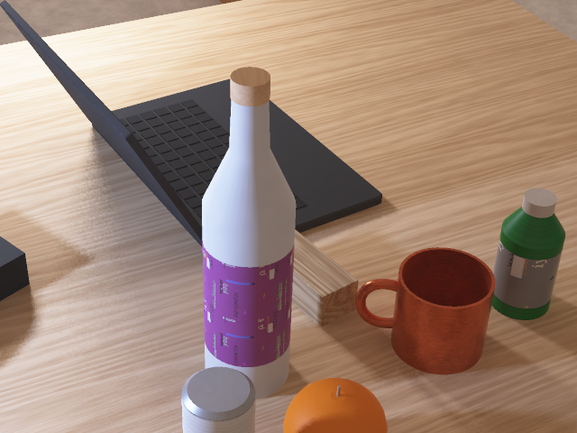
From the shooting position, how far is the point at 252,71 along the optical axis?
79.2 centimetres

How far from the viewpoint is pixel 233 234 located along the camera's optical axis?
0.827 m

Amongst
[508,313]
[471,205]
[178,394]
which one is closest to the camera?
[178,394]

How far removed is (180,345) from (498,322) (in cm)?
30.7

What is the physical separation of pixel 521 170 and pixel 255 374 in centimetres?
48.5

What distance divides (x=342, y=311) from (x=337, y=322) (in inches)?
0.45

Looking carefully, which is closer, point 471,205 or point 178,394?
point 178,394

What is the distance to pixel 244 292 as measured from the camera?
2.821 feet

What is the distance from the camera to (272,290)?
86.6cm

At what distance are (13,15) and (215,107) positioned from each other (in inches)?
11.36

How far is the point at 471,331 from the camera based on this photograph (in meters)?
0.942

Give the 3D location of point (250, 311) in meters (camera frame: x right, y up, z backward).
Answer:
(-0.032, -0.078, -0.872)

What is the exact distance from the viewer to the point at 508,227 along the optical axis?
0.996 metres

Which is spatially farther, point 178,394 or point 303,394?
point 178,394

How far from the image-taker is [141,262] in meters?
1.083

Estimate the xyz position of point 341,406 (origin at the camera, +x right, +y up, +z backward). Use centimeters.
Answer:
(4.1, -14.8, -82.6)

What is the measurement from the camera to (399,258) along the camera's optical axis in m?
1.102
